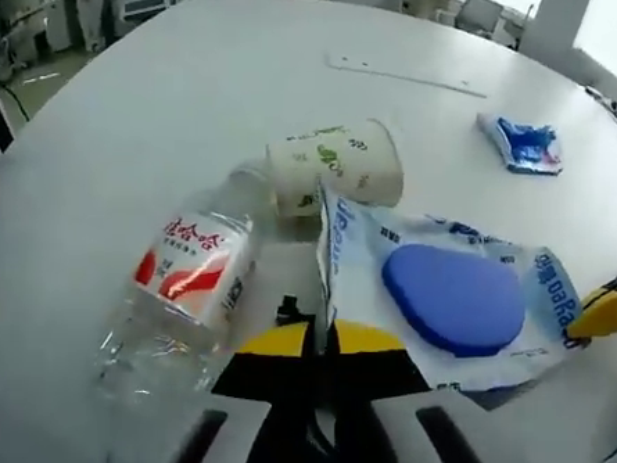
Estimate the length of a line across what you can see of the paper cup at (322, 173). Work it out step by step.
Actual size ≈ 7.7 cm
Edge pixels: (275, 183), (398, 159)
Size in the image = √((398 - 275)² + (183 - 159)²) = 125 px
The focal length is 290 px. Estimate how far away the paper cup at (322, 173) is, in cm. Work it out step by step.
Depth = focal length × actual size / size in the image = 290 × 7.7 / 125 = 17.9 cm
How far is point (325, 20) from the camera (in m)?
0.610
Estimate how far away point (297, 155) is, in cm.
17.7
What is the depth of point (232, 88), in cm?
33.3
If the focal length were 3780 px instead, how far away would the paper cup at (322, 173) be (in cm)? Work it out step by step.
Depth = focal length × actual size / size in the image = 3780 × 7.7 / 125 = 232.8 cm
